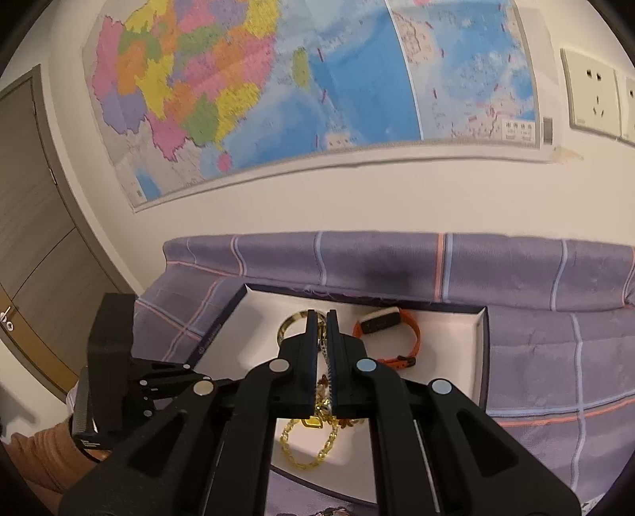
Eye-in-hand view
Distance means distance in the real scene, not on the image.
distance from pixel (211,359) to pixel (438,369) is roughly 257 mm
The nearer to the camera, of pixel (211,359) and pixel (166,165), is pixel (211,359).
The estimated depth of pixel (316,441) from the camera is 168 mm.
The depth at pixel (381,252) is 301 mm.
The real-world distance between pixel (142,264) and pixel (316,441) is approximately 1106 mm.
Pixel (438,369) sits 187 mm from the camera.
